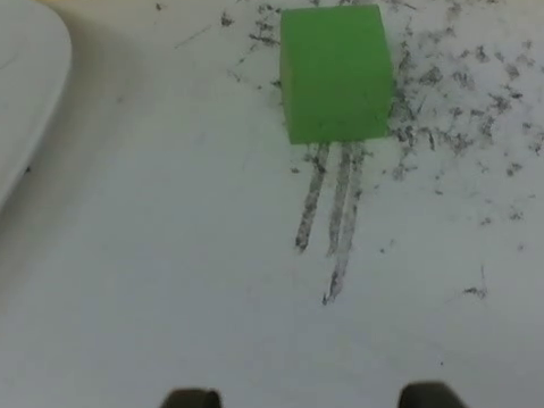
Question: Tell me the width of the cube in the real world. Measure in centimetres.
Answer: Approx. 3.8 cm.

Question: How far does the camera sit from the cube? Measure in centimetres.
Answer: Approx. 34.1 cm.

